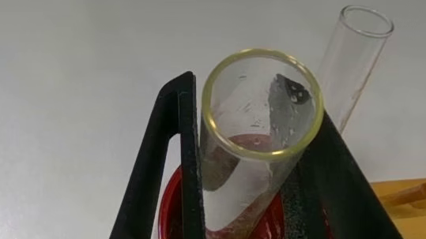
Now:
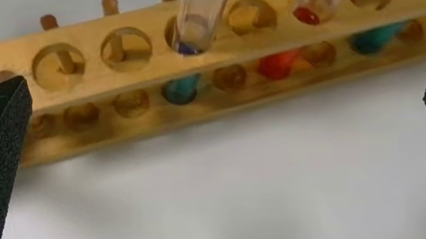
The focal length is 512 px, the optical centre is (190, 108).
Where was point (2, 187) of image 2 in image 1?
on the gripper
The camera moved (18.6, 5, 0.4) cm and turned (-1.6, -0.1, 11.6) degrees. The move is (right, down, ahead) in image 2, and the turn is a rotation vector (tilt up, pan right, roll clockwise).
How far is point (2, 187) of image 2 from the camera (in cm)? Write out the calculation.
Same point in image 1: it moves with the camera, so can't triangulate
Depth by eye ≈ 10.2 cm
